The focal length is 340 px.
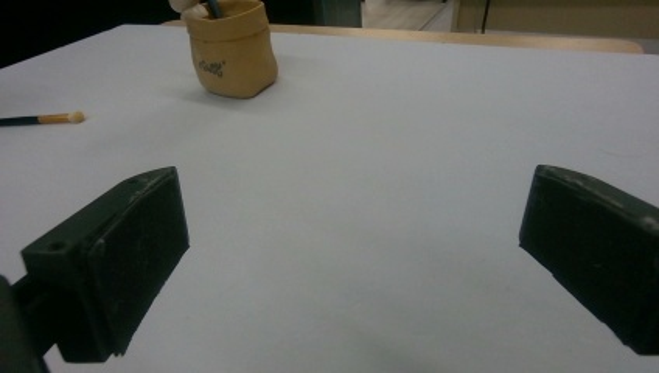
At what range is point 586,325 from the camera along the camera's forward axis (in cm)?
13.6

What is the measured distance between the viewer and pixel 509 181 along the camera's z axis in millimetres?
204

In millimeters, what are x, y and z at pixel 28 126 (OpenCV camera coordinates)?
(-312, -62, 348)

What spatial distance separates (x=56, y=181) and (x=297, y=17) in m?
1.503

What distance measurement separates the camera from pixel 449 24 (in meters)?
2.493

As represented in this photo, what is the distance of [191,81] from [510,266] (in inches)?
14.66

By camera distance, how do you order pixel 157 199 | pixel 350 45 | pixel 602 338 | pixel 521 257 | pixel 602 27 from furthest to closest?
pixel 602 27 → pixel 350 45 → pixel 521 257 → pixel 602 338 → pixel 157 199

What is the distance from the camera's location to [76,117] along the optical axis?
34.0 cm

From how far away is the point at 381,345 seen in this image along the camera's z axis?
14.3cm

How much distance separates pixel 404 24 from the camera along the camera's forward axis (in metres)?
2.622

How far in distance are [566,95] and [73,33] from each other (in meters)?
1.390

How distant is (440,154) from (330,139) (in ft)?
0.275

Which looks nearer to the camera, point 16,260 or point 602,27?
point 16,260

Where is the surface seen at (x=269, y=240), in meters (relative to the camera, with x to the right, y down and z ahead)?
(-0.034, 0.031, 0.196)

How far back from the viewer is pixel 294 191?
0.225 meters

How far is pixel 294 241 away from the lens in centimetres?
19.3

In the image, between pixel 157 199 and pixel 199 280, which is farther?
pixel 199 280

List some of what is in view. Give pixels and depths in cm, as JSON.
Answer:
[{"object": "pot", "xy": [232, 48], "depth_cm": 30.9}]
